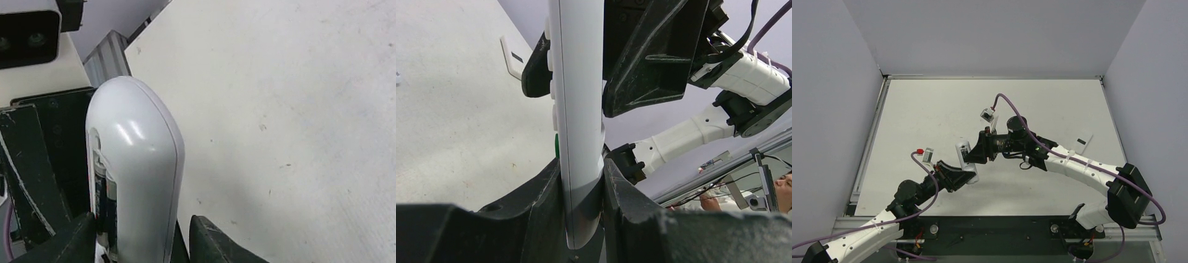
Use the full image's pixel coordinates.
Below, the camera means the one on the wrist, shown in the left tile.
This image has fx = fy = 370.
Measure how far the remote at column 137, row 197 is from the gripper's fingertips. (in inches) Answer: 1.4 inches
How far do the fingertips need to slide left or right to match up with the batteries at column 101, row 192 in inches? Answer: left 0.6 inches
